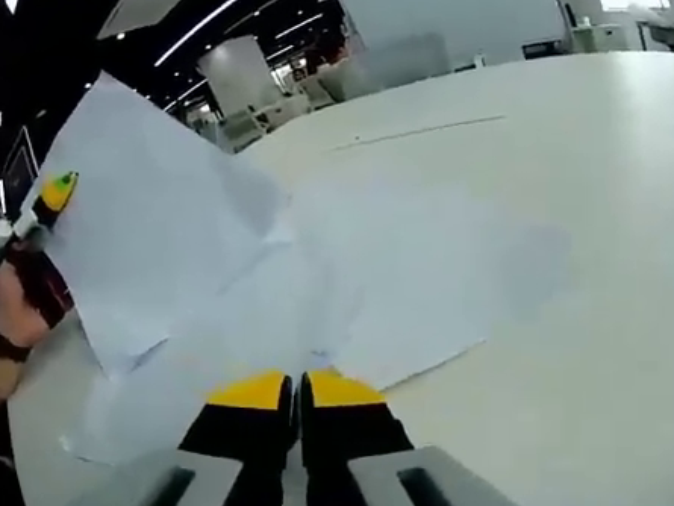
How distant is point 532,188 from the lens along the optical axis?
206mm

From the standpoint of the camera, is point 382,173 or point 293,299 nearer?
point 293,299

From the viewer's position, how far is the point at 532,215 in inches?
7.17

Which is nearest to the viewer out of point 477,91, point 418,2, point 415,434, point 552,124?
point 415,434

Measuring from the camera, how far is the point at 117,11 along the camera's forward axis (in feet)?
6.058

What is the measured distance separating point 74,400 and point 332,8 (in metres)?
3.167

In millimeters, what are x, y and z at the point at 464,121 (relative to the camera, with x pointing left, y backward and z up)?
(-180, -388, 175)

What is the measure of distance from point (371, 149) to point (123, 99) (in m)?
0.326

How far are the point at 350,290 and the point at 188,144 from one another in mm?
204

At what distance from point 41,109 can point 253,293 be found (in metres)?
5.546

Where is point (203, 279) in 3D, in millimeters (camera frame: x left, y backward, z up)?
(112, -252, -24)

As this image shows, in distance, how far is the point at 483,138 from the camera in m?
0.318

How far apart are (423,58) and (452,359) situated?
109.1cm

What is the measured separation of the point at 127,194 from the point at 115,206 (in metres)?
0.017

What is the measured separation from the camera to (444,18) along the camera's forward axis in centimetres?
93.1

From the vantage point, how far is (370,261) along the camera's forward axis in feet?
0.693

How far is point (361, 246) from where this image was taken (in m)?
0.232

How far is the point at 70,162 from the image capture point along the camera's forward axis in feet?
0.777

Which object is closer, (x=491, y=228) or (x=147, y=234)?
(x=491, y=228)

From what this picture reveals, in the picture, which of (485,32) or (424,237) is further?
(485,32)

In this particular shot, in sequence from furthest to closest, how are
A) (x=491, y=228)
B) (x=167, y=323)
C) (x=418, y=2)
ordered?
(x=418, y=2) → (x=167, y=323) → (x=491, y=228)

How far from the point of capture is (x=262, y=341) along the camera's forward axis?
0.181 m

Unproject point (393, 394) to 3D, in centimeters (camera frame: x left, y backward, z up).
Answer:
(-2.5, -12.5, -6.0)
